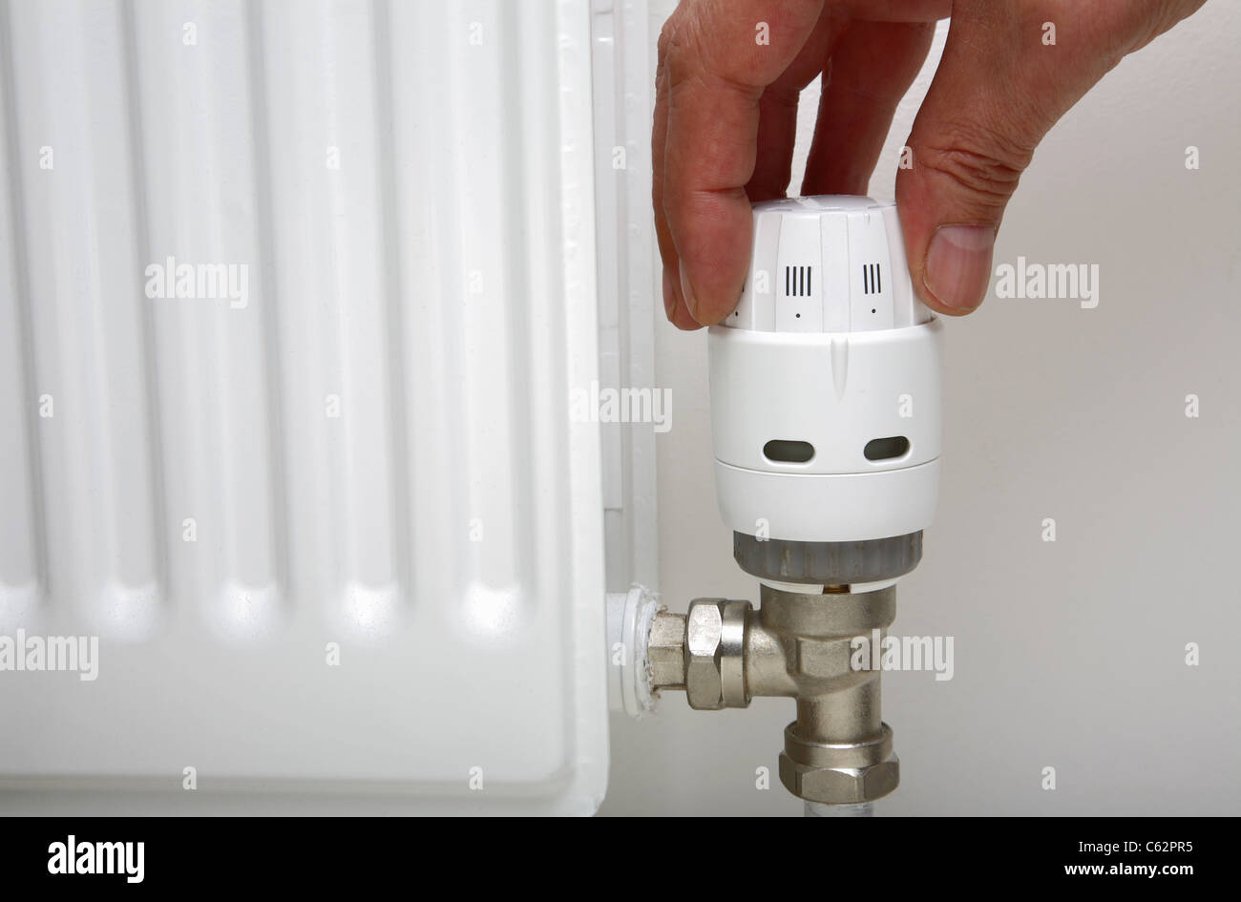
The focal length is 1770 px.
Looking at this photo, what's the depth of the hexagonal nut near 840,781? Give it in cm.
40.2 cm
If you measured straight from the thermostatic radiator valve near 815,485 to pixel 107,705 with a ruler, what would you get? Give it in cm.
18.3 cm
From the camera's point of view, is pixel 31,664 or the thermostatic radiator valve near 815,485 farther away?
pixel 31,664
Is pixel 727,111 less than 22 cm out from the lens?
nope
